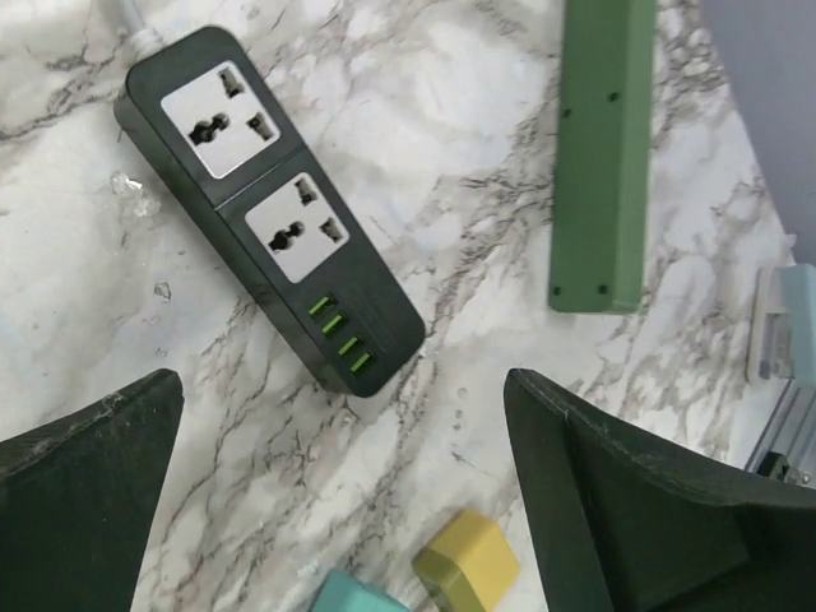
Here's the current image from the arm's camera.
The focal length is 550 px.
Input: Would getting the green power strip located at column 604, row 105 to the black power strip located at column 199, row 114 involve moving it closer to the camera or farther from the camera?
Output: closer
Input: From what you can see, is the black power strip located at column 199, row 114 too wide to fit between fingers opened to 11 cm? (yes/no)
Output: No.
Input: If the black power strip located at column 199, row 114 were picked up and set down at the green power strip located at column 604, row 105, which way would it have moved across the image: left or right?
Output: right
